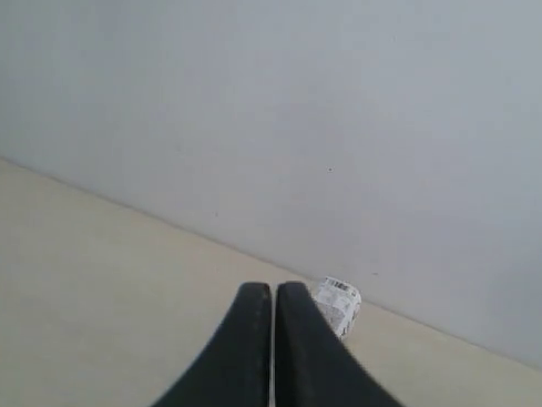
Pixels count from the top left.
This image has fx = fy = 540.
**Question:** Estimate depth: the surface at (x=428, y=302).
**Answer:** about 28.4 in

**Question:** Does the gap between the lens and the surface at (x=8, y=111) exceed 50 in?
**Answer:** no

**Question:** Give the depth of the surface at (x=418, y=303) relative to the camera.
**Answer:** about 28.7 in

